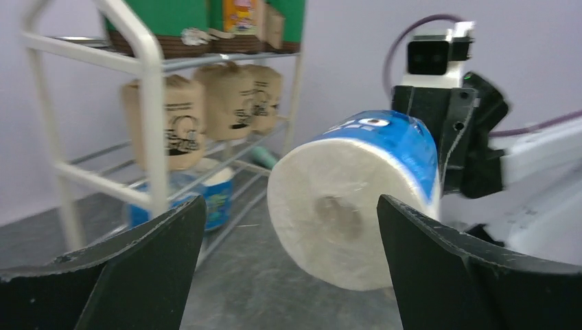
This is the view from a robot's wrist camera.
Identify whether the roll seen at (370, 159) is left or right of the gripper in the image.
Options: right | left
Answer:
right
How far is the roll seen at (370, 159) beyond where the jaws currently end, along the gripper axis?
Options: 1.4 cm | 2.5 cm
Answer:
2.5 cm
